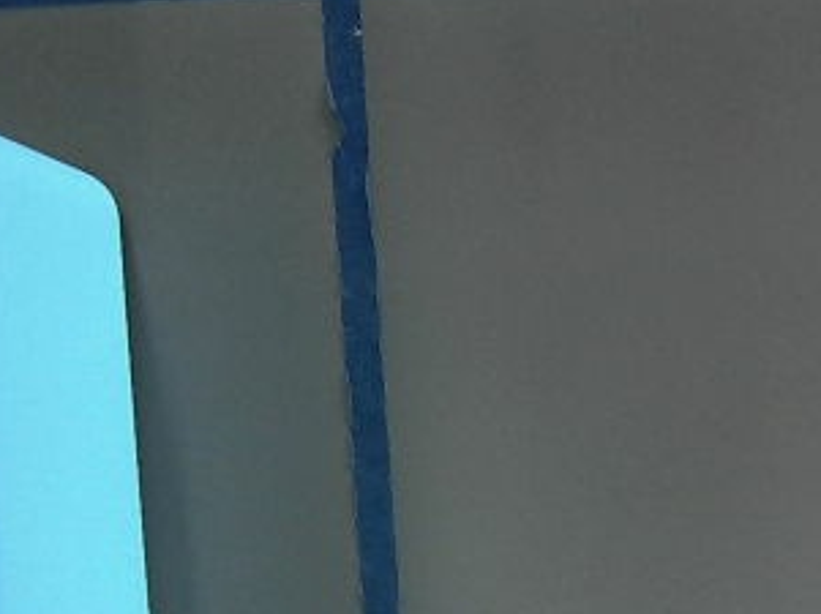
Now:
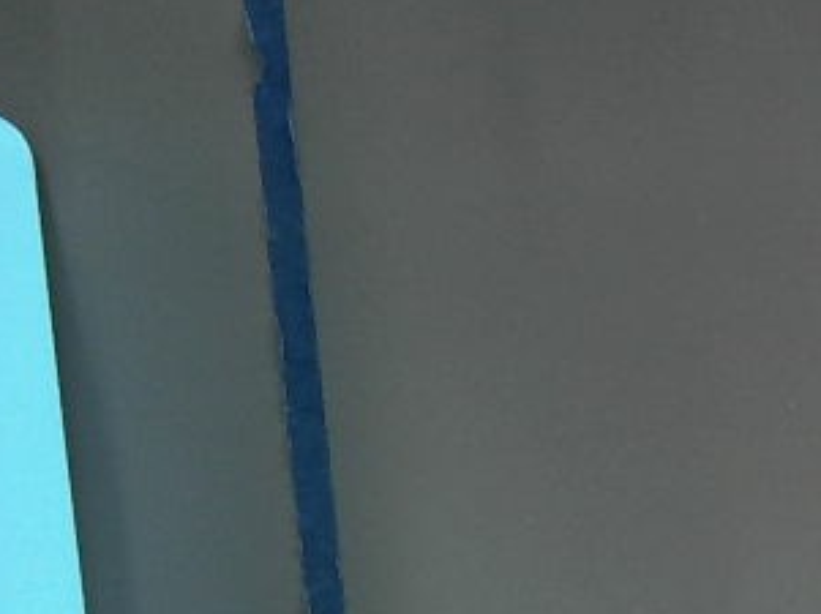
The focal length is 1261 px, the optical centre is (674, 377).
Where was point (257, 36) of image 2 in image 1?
[337, 103]
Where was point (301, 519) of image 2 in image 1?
[363, 567]
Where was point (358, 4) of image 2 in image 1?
[435, 75]
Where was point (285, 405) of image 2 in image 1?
[351, 456]
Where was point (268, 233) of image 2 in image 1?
[341, 291]
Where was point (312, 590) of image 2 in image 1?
out of view
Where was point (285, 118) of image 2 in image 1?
[361, 182]
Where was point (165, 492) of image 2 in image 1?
[232, 537]
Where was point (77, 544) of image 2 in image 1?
[146, 585]
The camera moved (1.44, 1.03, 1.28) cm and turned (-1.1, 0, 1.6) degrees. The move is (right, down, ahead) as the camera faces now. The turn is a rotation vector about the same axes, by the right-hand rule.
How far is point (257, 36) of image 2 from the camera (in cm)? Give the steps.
In image 1: (337, 103)
Lens distortion: small
Corrected for the turn = (337, 103) rotated by (1.1, 0, -1.6) degrees = (328, 87)
Disparity in x = 328 - 257 = 71 px
Pixels from centre = 328 - 674 = -346 px
Depth = (focal length * move right - pixels from centre * move ahead) / disparity = (1261 * 1.44 - (-346) * 1.28) / 71 = (1815.84 - (-442.88)) / 71 = 2258.72 / 71 = 31.8 cm
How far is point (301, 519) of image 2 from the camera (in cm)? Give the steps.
In image 1: (363, 567)
Lens distortion: small
Corrected for the turn = (363, 567) rotated by (1.1, 0, -1.6) degrees = (369, 551)
Disparity in x = 369 - 301 = 68 px
Pixels from centre = 369 - 674 = -305 px
Depth = (focal length * move right - pixels from centre * move ahead) / disparity = (1261 * 1.44 - (-305) * 1.28) / 68 = (1815.84 - (-390.4)) / 68 = 2206.24 / 68 = 32.4 cm
